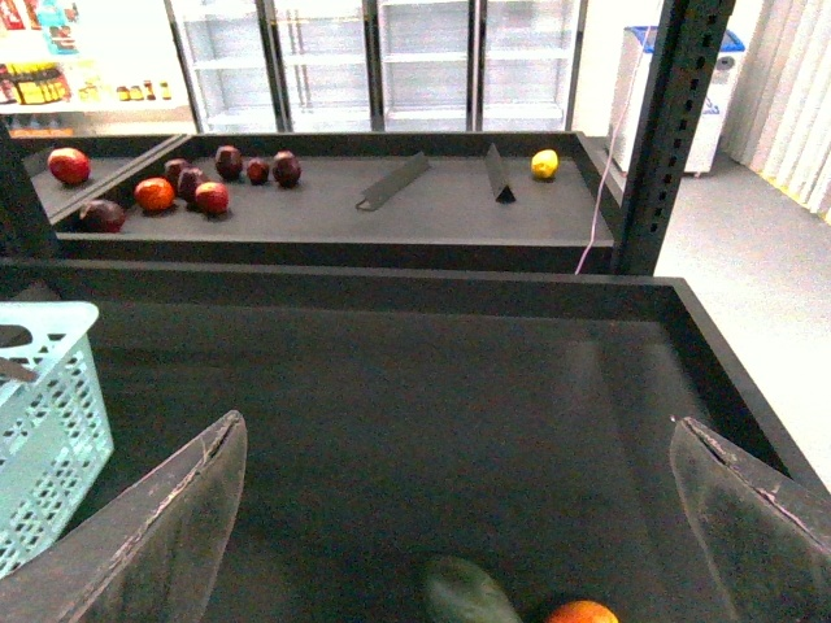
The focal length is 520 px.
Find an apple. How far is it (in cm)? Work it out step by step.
Pixel: (68, 162)
Opposite edges: (69, 148), (69, 184)
Size in the image = 184 - 148 = 36 px
Actual size ~ 9.6 cm
Depth = focal length * actual size / size in the image = 520 * 9.6 / 36 = 138.7 cm
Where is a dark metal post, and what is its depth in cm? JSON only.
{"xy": [694, 25], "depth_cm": 62.5}
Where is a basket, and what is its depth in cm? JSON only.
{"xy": [56, 440], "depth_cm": 50.4}
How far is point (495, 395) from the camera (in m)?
0.704
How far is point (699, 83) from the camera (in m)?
0.662
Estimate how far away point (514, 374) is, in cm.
73.9
